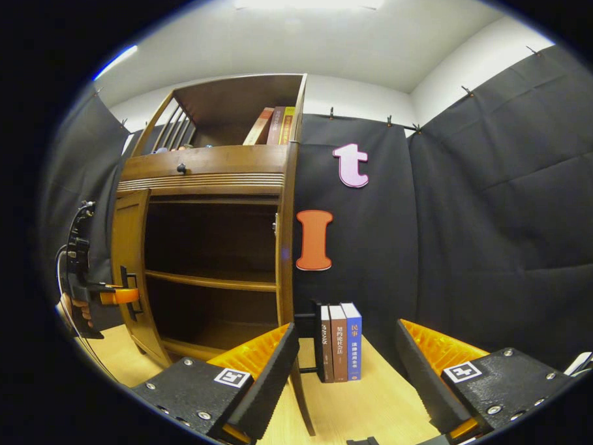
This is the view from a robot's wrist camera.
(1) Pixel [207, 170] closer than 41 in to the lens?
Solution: Yes
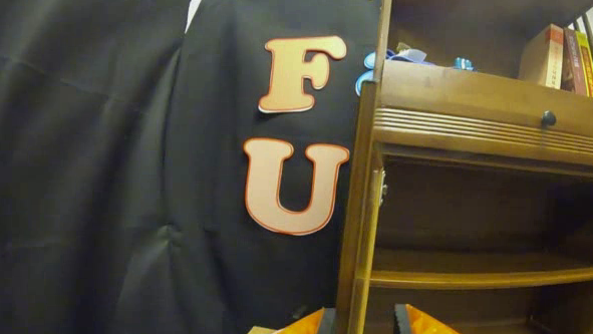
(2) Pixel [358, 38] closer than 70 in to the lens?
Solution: Yes
